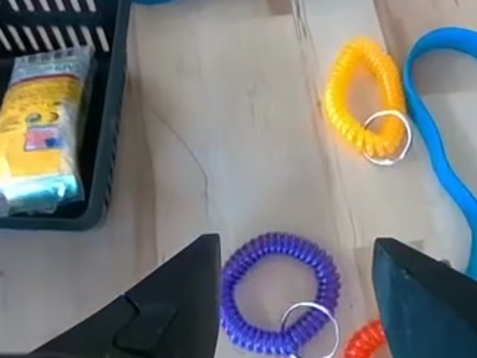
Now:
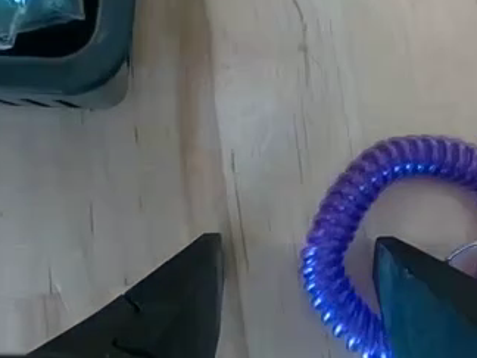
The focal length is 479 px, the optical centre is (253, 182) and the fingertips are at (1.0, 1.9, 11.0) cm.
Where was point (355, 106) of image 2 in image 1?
[234, 224]
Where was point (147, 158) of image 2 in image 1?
[117, 255]
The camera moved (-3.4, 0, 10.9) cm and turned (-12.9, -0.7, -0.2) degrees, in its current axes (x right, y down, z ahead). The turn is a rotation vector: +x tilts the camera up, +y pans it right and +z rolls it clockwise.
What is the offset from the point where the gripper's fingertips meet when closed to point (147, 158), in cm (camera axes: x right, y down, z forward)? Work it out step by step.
Same point in image 1: (117, 255)
Lens distortion: small
Corrected for the turn = (117, 255) rotated by (12.9, 0.7, 0.2) degrees = (124, 146)
Shift in x = 124 - 147 = -23 px
Pixels from centre = 124 - 253 = -129 px
Depth = (focal length * move right - pixels from centre * move ahead) / shift = (479 * (-3.4) - (-129) * 10.9) / (-23) = (-1628.6 - (-1406.1)) / (-23) = -222.5 / (-23) = 9.7 cm
Right of the camera = (x - centre x) * depth / focal length = (147 - 253) * 9.7 / 479 = -2.1 cm
Down from the camera = (y - centre y) * depth / focal length = (158 - 182) * 9.7 / 479 = -0.5 cm
Offset = (right, down, depth) - fingertips = (-2.1, -0.5, 9.7) - (1.0, 1.9, 11.0) = (-3.1, -2.4, -1.3) cm
Between the fingers? no
